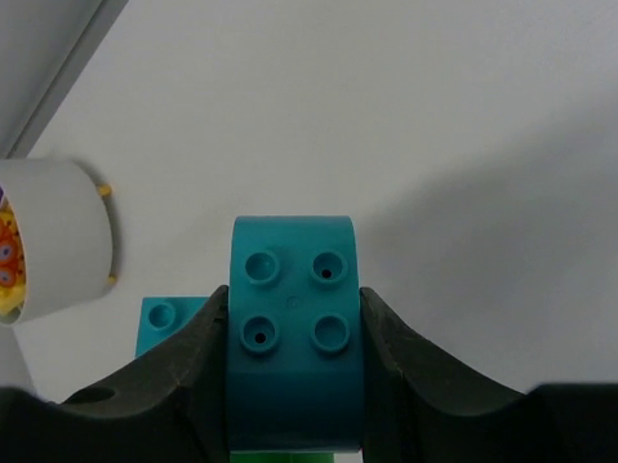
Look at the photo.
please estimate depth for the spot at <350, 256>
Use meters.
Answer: Looks like 0.133 meters.
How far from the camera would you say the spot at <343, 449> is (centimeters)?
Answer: It's roughly 12.3 centimeters from the lens.
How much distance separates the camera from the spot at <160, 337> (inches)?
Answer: 6.0 inches, roughly.
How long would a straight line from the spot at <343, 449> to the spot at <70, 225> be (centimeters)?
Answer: Roughly 37.2 centimeters.
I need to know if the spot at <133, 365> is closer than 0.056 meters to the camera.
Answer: no
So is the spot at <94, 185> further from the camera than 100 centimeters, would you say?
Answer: no
